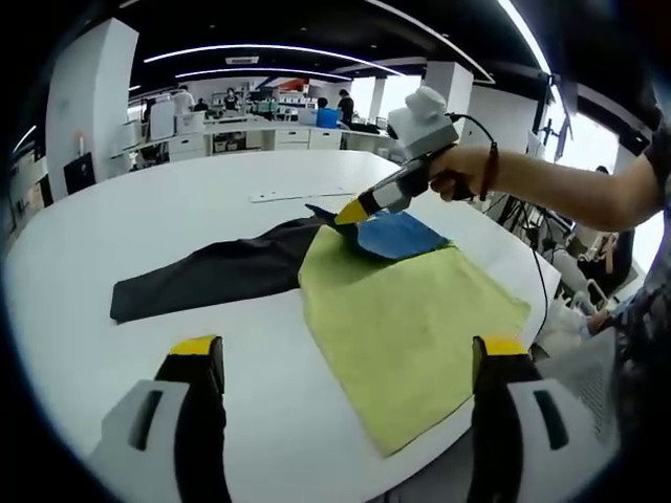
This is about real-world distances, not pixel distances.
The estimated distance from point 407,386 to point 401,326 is 0.084m.
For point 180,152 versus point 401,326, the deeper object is point 180,152.
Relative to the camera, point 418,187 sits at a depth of 0.223m.
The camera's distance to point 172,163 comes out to 0.768m.
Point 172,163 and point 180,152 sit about 1.242m from each other.
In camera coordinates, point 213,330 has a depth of 0.218m.
